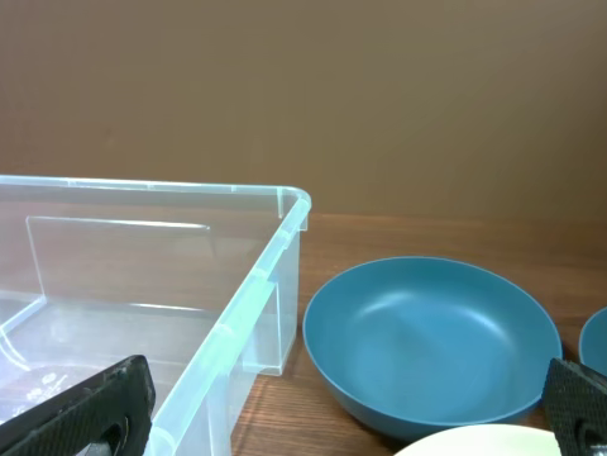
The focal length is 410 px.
Question: How should the gripper move laterally to back off from the container at pixel <116, 270>: to the right or to the left?
Answer: Right.

Question: Hey, in this wrist-cam shot, is the blue bowl at pixel <431, 341> down or up from the container at pixel <116, 270>?
Answer: Down.

Question: To keep away from the blue bowl at pixel <431, 341>, should the gripper head left or head right?
Answer: Left.

